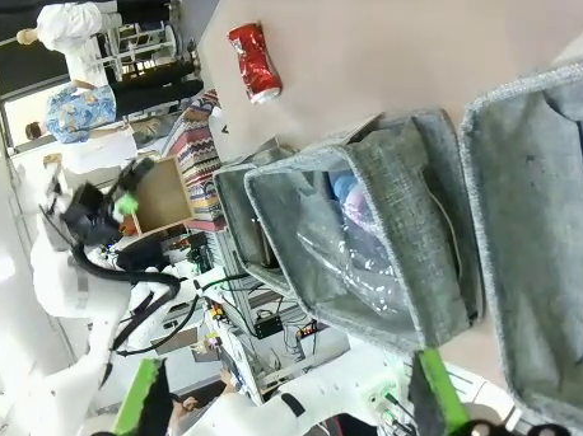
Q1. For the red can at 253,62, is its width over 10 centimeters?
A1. No.

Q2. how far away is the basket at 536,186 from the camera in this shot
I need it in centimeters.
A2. About 29.5 centimeters.

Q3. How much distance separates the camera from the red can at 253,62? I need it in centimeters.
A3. About 67.6 centimeters.

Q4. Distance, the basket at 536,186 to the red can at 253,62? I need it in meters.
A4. About 0.498 meters.

